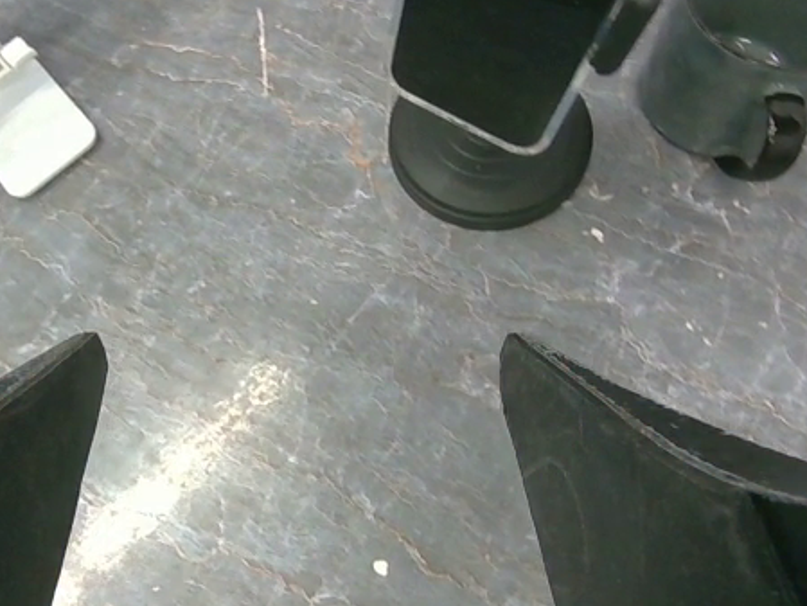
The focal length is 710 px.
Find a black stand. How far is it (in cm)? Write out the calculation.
Location: (470, 182)
Endpoints: (392, 164), (586, 164)
Size in the image = 586 - 392 = 194 px
True size ~ 10.4 cm
Distance from the camera = focal length * true size / size in the image = 710 * 10.4 / 194 = 38.1 cm
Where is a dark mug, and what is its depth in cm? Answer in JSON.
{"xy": [777, 15], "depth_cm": 36.6}
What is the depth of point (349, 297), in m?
0.380
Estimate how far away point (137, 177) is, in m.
0.428
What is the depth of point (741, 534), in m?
0.068
